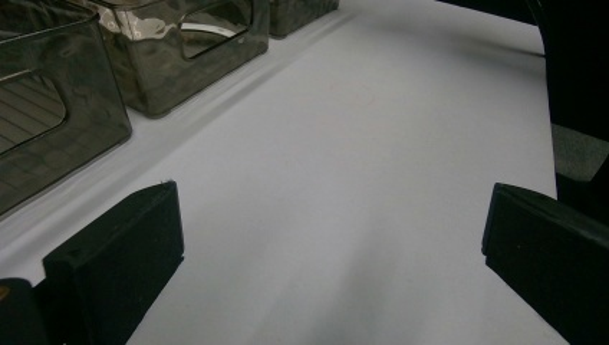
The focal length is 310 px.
(1) What's the camera's distance to the point at (128, 55), in centimeters? Round it. Digits only.
Solution: 19
(2) What depth does the camera see the point at (140, 23) at, in centimeters? Round it. Digits only.
Solution: 18
(3) Say which is nearer to the lens: the point at (128, 28) or the point at (504, 224).
Solution: point at (504, 224)
